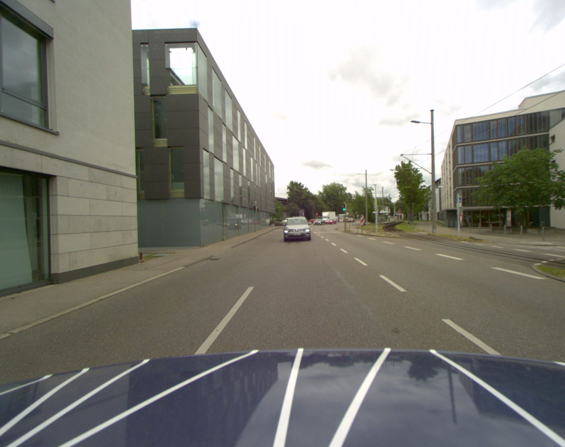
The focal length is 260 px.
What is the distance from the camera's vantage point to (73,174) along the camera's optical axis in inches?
297

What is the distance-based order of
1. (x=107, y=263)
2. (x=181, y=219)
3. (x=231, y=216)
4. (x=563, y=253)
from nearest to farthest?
(x=107, y=263) < (x=563, y=253) < (x=181, y=219) < (x=231, y=216)

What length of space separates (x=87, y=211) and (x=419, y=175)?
42.2 metres

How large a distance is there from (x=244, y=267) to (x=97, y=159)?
18.9 feet

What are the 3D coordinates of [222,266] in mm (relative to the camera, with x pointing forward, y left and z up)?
(10035, 2253, -1644)

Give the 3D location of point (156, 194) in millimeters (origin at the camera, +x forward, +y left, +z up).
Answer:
(17003, 7941, 1816)

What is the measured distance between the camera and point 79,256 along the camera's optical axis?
7.67 metres

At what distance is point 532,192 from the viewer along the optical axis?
19.4 m

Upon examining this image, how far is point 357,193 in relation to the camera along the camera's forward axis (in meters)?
47.9

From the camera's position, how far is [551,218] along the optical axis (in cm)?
2659

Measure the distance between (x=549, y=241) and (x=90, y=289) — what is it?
24060 millimetres

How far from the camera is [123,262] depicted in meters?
9.42

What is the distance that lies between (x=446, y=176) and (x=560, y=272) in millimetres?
53448

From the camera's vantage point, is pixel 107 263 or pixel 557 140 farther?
pixel 557 140

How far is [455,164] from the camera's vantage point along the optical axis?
1326 inches

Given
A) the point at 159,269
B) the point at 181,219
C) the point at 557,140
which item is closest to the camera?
the point at 159,269

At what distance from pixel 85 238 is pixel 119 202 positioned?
1.78 metres

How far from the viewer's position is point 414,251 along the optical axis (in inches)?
456

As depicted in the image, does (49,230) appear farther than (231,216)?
No

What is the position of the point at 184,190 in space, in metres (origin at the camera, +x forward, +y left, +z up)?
(16.15, 5.88, 2.00)

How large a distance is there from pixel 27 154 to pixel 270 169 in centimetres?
4245

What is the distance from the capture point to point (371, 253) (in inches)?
440

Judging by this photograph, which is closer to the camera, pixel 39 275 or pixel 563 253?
pixel 39 275
